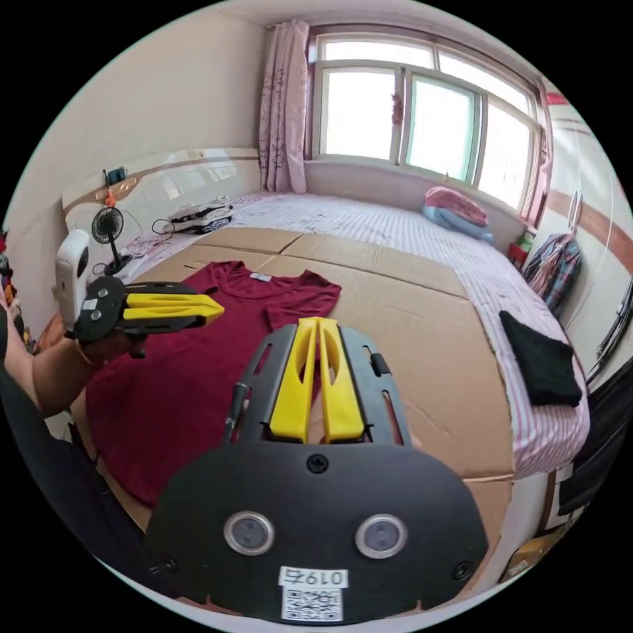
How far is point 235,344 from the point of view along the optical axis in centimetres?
45.2

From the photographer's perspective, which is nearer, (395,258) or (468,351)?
(468,351)

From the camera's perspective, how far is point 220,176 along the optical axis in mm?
1901

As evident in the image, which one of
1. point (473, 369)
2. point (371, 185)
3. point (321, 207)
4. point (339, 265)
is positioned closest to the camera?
point (473, 369)

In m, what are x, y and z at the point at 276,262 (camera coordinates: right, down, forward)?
(-0.189, -0.264, 0.806)

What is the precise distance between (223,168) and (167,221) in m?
1.378

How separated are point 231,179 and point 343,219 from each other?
199.6cm

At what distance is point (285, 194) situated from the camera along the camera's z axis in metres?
2.513

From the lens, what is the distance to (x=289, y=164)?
7.670 feet

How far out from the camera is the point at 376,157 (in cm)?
228.0

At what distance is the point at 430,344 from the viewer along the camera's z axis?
489 mm

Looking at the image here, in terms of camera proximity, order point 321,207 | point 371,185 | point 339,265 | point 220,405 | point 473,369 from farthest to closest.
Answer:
point 371,185
point 321,207
point 339,265
point 473,369
point 220,405

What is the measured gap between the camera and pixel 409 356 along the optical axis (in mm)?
458

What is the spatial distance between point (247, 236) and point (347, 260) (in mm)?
693

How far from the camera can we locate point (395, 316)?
574 mm

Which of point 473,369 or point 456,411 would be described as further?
point 473,369

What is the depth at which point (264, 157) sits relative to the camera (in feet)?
7.466

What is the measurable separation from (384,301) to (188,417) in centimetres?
67.0

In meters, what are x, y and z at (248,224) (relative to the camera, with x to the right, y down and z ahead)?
(-0.591, -0.812, 1.376)

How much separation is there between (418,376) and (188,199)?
271.4 cm

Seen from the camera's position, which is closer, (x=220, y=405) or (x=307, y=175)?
(x=220, y=405)

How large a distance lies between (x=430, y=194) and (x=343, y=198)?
132.6cm

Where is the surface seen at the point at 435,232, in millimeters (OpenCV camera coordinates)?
(1235, -925, 1580)
